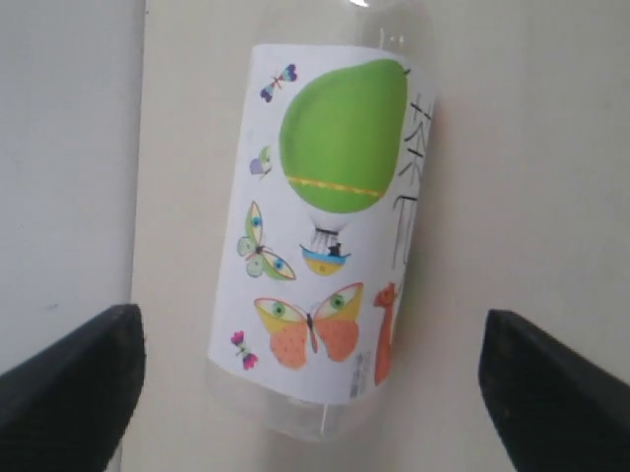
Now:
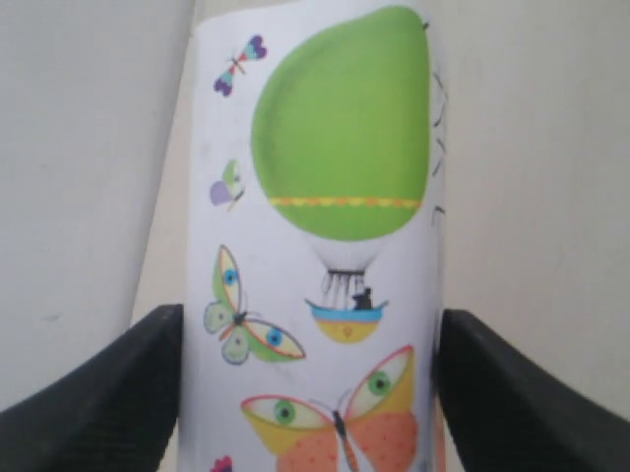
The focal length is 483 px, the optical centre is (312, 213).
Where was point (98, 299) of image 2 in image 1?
[96, 282]
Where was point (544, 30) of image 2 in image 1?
out of view
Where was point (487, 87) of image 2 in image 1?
[434, 20]
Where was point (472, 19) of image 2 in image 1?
out of view
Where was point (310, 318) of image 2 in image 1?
moved
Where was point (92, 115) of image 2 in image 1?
[57, 106]
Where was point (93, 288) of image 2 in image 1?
[88, 273]
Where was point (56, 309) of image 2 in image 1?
[55, 296]
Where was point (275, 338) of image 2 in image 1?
moved
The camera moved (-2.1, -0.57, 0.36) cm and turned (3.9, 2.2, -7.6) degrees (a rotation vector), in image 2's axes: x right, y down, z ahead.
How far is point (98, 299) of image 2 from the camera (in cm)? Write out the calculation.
Match in image 1: (96, 282)
Lens distortion: small
Without the rotation = (96, 282) rotated by (-3.9, -2.2, 7.6) degrees = (61, 286)
Parallax in x = 61 - 98 = -37 px
Pixels from centre = 61 - 312 = -251 px
Depth = (focal length * move right - pixels from centre * move ahead) / parallax = (483 * (-2.1) - (-251) * 0.36) / (-37) = (-1014.3 - (-90.36)) / (-37) = -923.94 / (-37) = 25.0 cm
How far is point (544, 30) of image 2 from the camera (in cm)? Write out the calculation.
Match in image 1: out of view, so can't triangulate
Depth: about 19.3 cm
